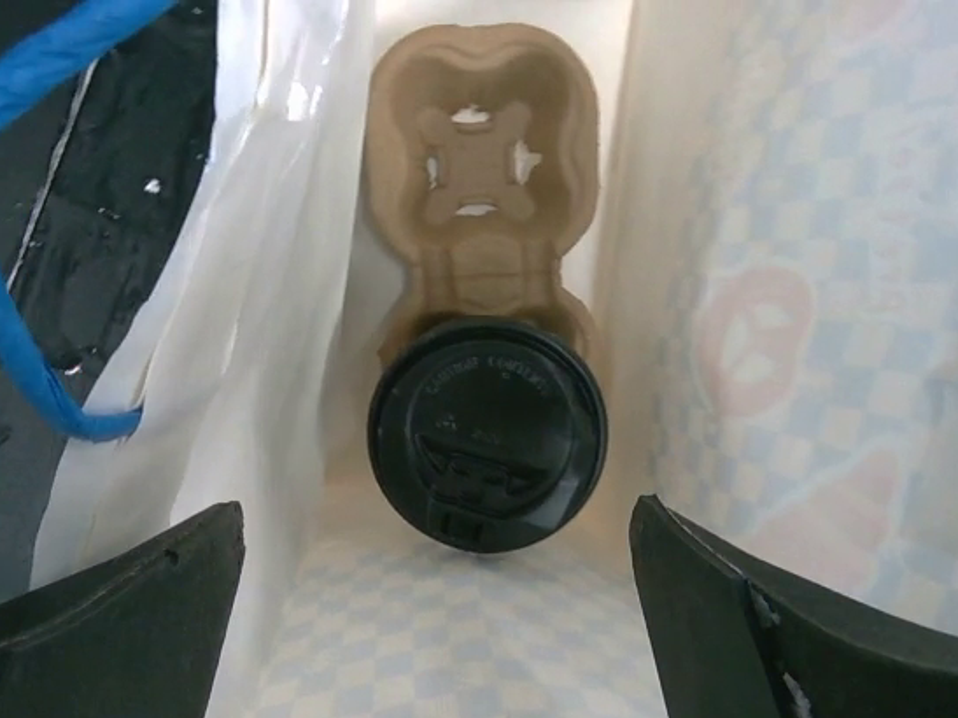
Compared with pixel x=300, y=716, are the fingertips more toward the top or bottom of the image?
top
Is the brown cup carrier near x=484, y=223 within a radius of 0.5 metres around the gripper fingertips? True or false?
true
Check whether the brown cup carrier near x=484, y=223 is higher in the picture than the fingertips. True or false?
true
